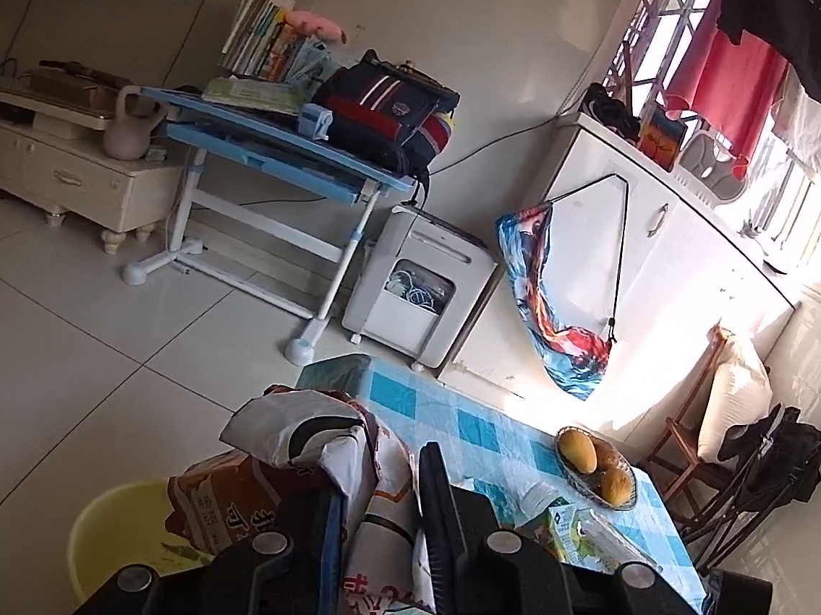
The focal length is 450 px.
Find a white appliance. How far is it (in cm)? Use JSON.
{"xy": [426, 272], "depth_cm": 135.9}
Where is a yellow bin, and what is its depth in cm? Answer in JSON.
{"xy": [117, 532], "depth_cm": 43.1}
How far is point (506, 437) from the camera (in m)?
0.525
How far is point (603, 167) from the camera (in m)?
1.134
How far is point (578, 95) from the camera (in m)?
1.267
